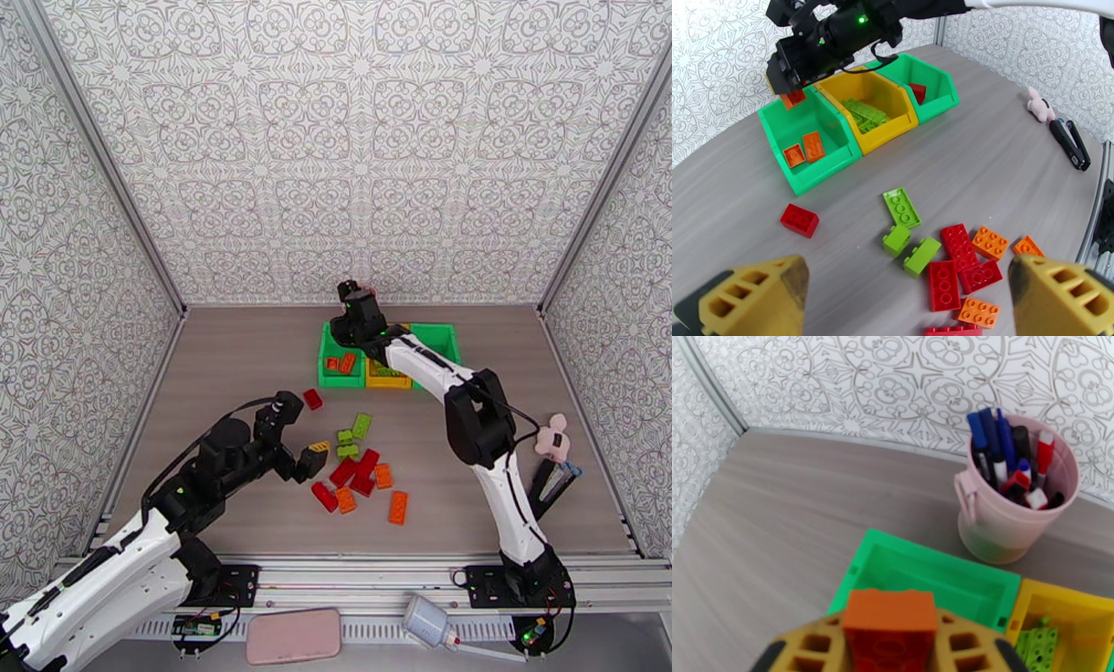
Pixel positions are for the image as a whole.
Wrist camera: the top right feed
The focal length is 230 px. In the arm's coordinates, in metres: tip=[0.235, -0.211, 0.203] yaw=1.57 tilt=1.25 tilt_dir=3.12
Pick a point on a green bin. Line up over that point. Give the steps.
Green bin: at (800, 184)
Spot straight below the gripper: (895, 314)
Gap right in the image ≈ -0.140 m
Gap up in the image ≈ 0.159 m
Image right, in the arm's axes = (cos(yaw), sin(yaw)) = (cos(1.57), sin(1.57)) = (0.001, 1.000)
Image up, in the arm's axes = (-sin(yaw), cos(yaw)) = (-1.000, 0.001)
Move = gap right × image right + gap up × image up = -0.140 × (0.001, 1.000) + 0.159 × (-1.000, 0.001) = (-0.159, -0.140) m
Goal = tip + move = (0.235, -0.211) + (-0.159, -0.140) = (0.076, -0.351) m
Distance to move = √((-0.159)² + (-0.140)²) = 0.212 m
Lined up to begin with (within 0.02 m)? 0.212 ≥ 0.02, so no
